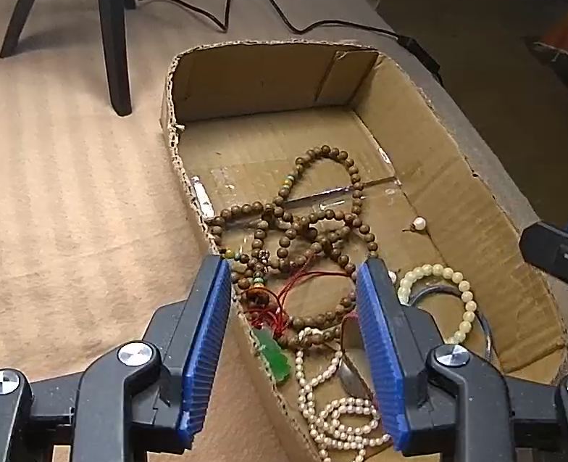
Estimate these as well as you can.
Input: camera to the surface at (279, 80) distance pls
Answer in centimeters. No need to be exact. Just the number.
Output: 30
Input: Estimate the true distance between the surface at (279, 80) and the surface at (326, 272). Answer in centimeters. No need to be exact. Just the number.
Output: 14
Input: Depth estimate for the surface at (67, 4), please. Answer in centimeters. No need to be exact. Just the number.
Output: 33
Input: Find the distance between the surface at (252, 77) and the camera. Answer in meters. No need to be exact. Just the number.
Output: 0.29
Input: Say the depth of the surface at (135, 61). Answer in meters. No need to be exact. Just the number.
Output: 0.32
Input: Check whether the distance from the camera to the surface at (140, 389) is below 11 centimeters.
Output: yes
